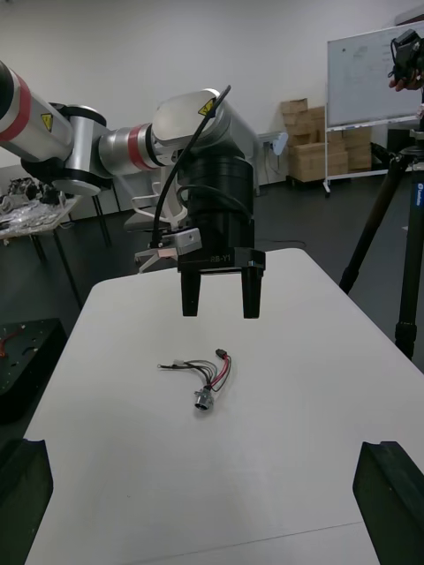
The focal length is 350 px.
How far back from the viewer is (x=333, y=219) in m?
3.590

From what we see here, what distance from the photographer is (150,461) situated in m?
0.534

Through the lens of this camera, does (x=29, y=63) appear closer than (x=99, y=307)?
No

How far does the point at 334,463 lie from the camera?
0.485m

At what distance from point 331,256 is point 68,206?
6.979ft

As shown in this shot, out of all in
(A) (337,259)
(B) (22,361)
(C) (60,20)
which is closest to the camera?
(B) (22,361)

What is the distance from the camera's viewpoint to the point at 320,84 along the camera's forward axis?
14.179 feet

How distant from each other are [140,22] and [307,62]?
2.045m

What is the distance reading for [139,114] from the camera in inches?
172.41

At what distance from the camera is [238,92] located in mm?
4321

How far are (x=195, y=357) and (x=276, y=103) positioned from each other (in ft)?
14.711

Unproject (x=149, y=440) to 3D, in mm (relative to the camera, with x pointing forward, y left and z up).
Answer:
(569, 94, -260)

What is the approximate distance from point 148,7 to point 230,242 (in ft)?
15.488

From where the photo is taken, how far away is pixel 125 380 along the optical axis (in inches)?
28.14

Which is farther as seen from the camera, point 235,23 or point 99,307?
point 235,23

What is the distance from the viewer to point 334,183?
4713mm

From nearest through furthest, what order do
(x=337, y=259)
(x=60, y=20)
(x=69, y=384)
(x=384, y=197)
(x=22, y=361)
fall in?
1. (x=69, y=384)
2. (x=384, y=197)
3. (x=22, y=361)
4. (x=337, y=259)
5. (x=60, y=20)

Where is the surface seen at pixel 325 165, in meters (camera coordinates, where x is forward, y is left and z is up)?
(4.410, -1.510, 1.507)

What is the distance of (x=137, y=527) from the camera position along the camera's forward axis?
44.7 cm

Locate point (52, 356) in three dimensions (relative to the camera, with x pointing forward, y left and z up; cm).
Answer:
(196.4, 87.8, -41.4)

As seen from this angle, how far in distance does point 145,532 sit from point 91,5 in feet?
16.470

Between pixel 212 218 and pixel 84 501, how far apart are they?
0.437m

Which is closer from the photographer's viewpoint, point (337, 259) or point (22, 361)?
point (22, 361)
